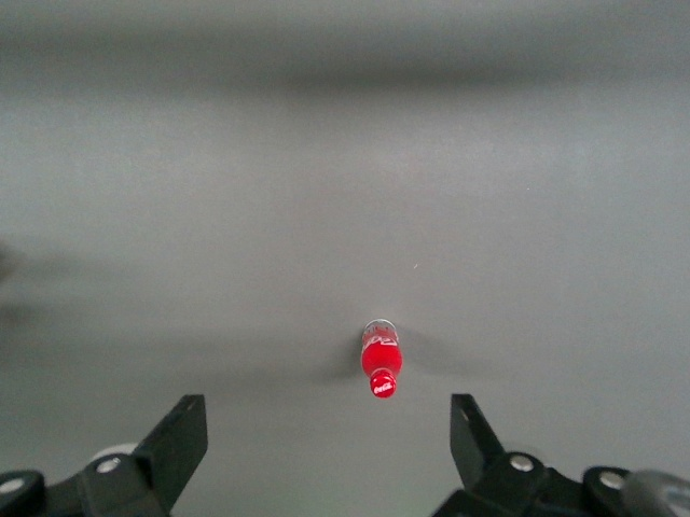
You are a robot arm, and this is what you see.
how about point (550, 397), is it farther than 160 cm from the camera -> Nope
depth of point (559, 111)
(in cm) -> 58.5 cm
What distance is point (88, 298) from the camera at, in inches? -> 25.1 in
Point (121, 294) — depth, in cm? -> 63.6 cm
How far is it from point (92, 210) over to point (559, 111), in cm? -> 67.0 cm
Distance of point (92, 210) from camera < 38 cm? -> Nope
